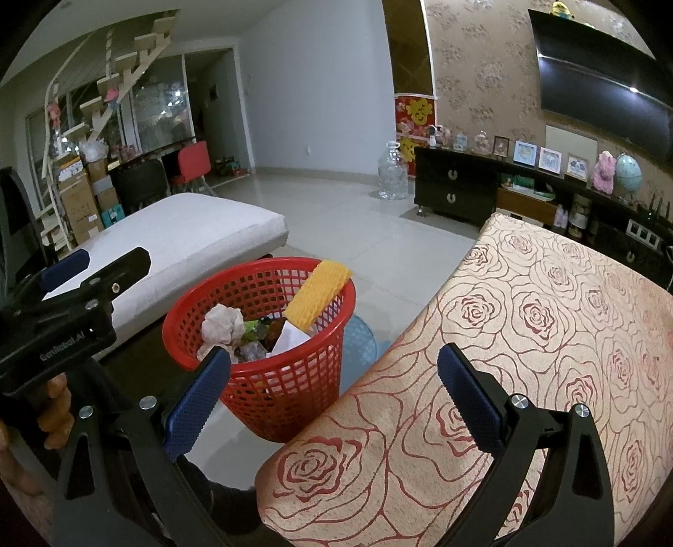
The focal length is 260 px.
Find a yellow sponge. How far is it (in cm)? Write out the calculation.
Location: (330, 276)
Edge pixels: (292, 324), (340, 264)
Apparent size = √((340 − 292)² + (324 − 264)²) = 77 px
Physical size ≈ 7.8 cm
Distance = focal length × physical size ÷ apparent size = 260 × 7.8 ÷ 77 = 26.3 cm
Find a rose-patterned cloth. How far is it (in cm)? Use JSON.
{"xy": [424, 468], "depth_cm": 16.2}
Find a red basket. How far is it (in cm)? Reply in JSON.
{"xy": [276, 396], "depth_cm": 21.5}
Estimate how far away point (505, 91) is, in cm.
104.1
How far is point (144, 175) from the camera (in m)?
1.694
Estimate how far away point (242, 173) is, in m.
3.536
